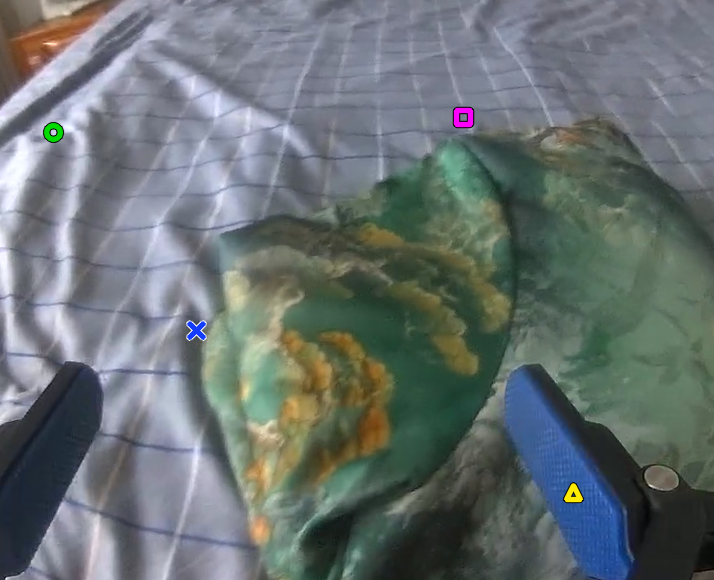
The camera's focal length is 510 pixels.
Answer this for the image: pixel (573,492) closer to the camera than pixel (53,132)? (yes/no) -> Yes
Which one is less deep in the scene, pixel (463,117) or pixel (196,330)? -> Looking at pixel (463,117) and pixel (196,330), the camera sits closer to pixel (196,330).
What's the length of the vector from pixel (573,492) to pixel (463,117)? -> The estimated distance from pixel (463,117) to pixel (573,492) is 498 millimeters.
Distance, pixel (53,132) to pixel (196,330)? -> The direct distance between pixel (53,132) and pixel (196,330) works out to 406 millimeters.
